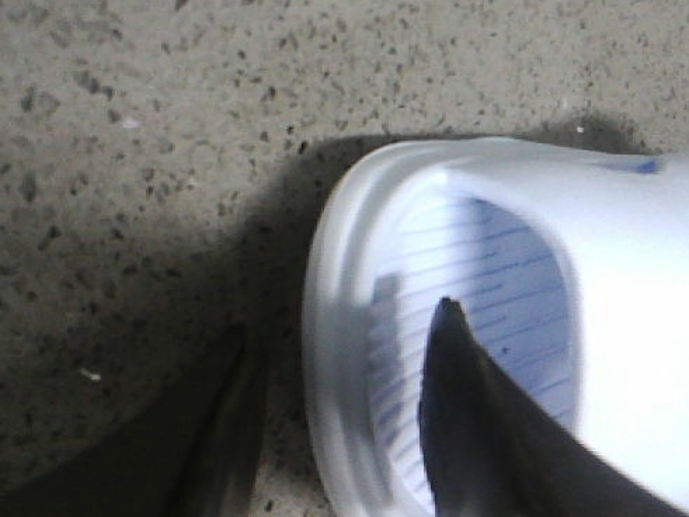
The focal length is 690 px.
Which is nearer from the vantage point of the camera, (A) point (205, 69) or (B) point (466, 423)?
(B) point (466, 423)

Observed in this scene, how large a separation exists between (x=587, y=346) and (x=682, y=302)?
0.082 feet

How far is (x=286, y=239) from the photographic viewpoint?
0.14 m

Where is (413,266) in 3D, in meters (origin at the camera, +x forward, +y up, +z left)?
(0.140, -0.002, -0.014)

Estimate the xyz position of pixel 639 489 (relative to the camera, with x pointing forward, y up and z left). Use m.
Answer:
(0.073, -0.024, -0.031)

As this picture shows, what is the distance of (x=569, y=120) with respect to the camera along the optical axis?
0.20 m

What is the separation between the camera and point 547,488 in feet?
0.23

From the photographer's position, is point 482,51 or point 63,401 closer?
point 63,401

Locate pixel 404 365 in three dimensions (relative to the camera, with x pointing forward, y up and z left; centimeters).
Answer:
(13.9, -2.1, -1.2)

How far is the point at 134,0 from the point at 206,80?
0.02m

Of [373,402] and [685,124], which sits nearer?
[373,402]

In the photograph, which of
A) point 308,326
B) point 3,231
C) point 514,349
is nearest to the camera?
point 3,231

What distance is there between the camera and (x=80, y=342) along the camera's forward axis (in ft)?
0.37

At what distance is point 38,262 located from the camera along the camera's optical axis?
108mm

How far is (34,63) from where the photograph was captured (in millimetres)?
106

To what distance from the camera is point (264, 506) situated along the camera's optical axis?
5.37 inches

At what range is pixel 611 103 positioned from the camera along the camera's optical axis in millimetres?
212

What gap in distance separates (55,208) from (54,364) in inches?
0.96

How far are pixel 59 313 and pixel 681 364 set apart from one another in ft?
0.38

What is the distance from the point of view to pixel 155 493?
0.219 feet

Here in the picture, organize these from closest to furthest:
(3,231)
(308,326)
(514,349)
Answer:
(3,231), (308,326), (514,349)

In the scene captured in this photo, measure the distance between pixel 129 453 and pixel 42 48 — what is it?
6.7 cm

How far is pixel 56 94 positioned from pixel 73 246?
24 millimetres
